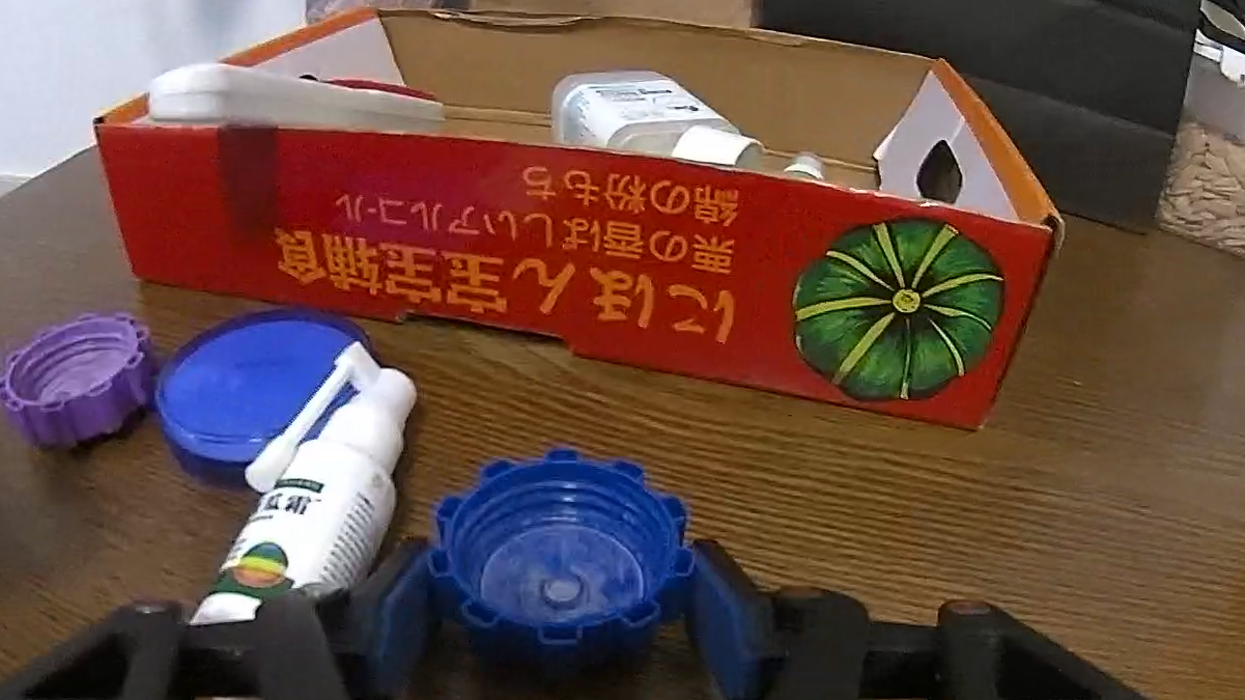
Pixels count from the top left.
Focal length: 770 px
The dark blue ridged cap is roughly 0.046 m across.
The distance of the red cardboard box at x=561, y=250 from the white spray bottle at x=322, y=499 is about 0.101 m.
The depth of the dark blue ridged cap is 0.143 m.
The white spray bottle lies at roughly 0.150 m from the camera.
